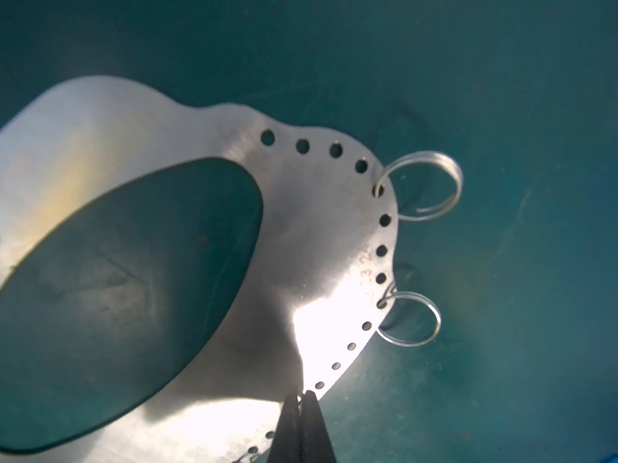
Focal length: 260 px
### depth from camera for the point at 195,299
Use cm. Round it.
8 cm

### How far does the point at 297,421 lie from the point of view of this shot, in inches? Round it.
3 in

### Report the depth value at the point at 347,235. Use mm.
84 mm

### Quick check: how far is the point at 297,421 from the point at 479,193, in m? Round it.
0.09 m

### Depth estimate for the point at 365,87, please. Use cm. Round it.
8 cm

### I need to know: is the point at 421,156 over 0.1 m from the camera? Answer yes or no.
no

